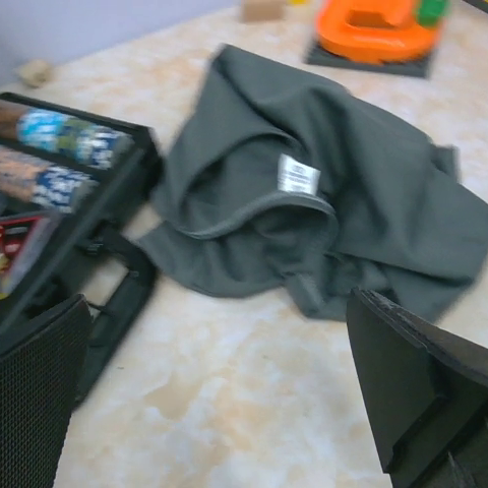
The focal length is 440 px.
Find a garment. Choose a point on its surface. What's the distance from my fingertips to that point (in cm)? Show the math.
Where the fingertips would meet: at (223, 301), depth ≈ 14.9 cm
Garment: at (364, 219), depth ≈ 30.3 cm
Ahead = object depth − fingertip depth = 30.3 − 14.9 = 15.4 cm
Right of the fingertips ≈ 9.7 cm
Down from the fingertips ≈ -3.7 cm
Straight-line distance = √(ahead² + right² + down²) = √(15.4² + 9.7² + (-3.7)²) = 18.6 cm
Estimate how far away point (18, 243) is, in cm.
32.8
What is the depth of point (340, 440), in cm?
26.8
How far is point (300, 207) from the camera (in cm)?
31.7
